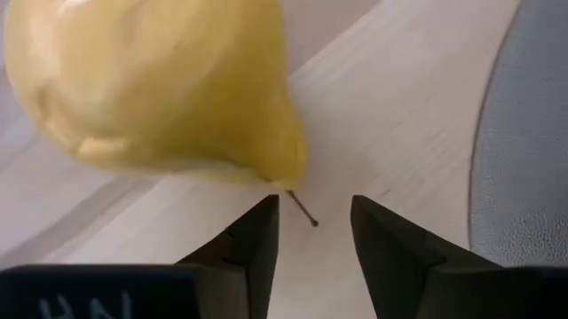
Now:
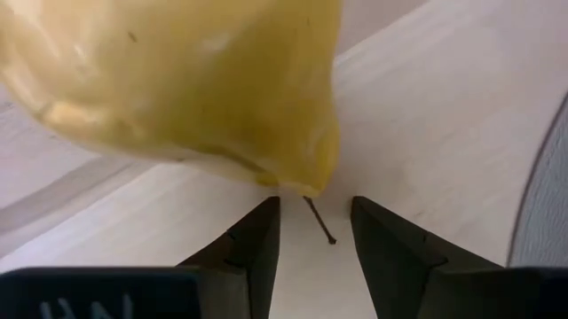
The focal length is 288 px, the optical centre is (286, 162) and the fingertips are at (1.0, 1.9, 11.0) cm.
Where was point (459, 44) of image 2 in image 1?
[395, 46]
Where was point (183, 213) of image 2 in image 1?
[185, 223]
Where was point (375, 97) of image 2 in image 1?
[334, 100]
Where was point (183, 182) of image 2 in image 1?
[184, 194]
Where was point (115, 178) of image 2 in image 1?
[126, 198]
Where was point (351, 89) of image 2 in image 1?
[313, 96]
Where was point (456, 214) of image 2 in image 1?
[417, 190]
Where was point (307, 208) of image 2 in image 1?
[290, 199]
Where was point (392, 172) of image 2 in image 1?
[358, 160]
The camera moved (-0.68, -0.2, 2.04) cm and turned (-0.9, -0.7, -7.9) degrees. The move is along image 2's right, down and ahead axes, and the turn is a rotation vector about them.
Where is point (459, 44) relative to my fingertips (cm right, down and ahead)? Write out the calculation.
In image 1: (395, 46)
Lens distortion: small
With the camera's turn undone = (395, 46) rotated by (0.9, 0.7, 7.9) degrees = (415, 57)
Disparity in x = 415 - 459 = -44 px
Pixels from centre = 415 - 286 = 129 px
Depth = (focal length × move right - pixels from centre × move ahead) / disparity = (288 × (-0.68) - 129 × 2.04) / (-44) = (-195.84 - 263.16) / (-44) = -459 / (-44) = 10.4 cm
Right of the camera = (x - centre x) × depth / focal length = (459 - 286) × 10.4 / 288 = 6.2 cm
Down from the camera = (y - centre y) × depth / focal length = (44 - 162) × 10.4 / 288 = -4.3 cm
Offset = (right, down, depth) - fingertips = (6.2, -4.3, 10.4) - (1.0, 1.9, 11.0) = (5.2, -6.2, -0.6) cm
Is that point where the fingertips would close? no
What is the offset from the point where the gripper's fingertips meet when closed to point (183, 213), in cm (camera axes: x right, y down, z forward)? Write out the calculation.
In image 1: (185, 223)
Lens distortion: small
With the camera's turn undone = (185, 223) rotated by (0.9, 0.7, 7.9) degrees = (182, 204)
Disparity in y = 204 - 213 = -9 px, too small to triangulate
Depth ≈ 11.2 cm
Right of the camera = (x - centre x) × depth / focal length = (183 - 286) × 11.2 / 288 = -4.0 cm
Down from the camera = (y - centre y) × depth / focal length = (213 - 162) × 11.2 / 288 = 2.0 cm
Offset = (right, down, depth) - fingertips = (-4.0, 2.0, 11.2) - (1.0, 1.9, 11.0) = (-5.0, 0.1, 0.2) cm
Is that point where the fingertips would close? no
